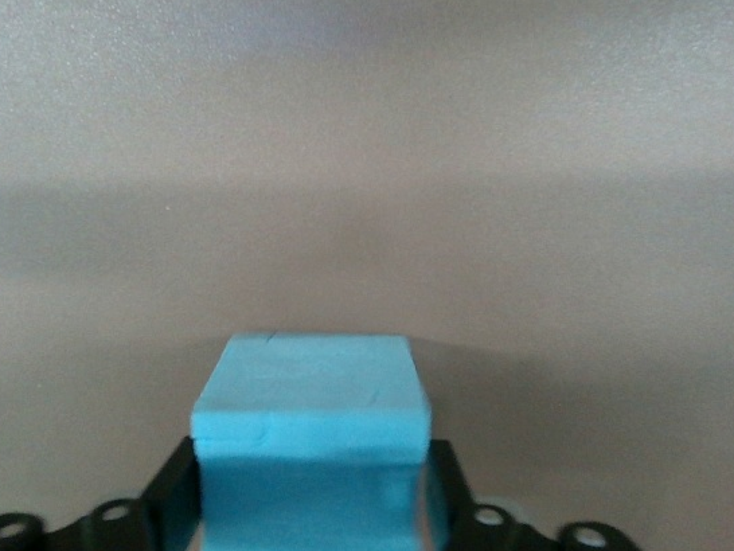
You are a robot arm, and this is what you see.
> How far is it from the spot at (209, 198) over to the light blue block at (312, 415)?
They're about 81 millimetres apart.
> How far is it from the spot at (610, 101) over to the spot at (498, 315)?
They're about 76 millimetres apart.
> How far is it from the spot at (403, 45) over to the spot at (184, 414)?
They're about 149 millimetres apart.
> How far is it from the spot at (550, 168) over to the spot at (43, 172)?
They're about 164 millimetres apart.
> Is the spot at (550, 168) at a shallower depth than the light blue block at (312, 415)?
No.
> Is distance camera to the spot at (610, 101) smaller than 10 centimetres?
No.
